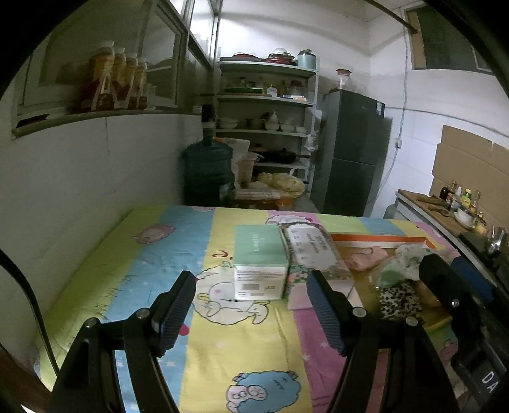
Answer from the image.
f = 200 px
The dark fridge at x=353, y=152 stays put; if you carried the shelf rack at x=265, y=132 there, would you move it right or left across the image?
right
In which direction, left or right, would the orange-rimmed tray at x=382, y=239 need to slide to be horizontally centred in this wrist-camera image?
left
Imagine someone sliding the mint green box at x=259, y=262 over to the pink cloth at x=364, y=259. Right or left, in the image?
right
In image coordinates, must the dark fridge at x=353, y=152 move up or down to reach the mint green box at x=259, y=262?
down
The direction from the orange-rimmed tray at x=382, y=239 to the dark fridge at x=353, y=152 in the image: down or up?
up
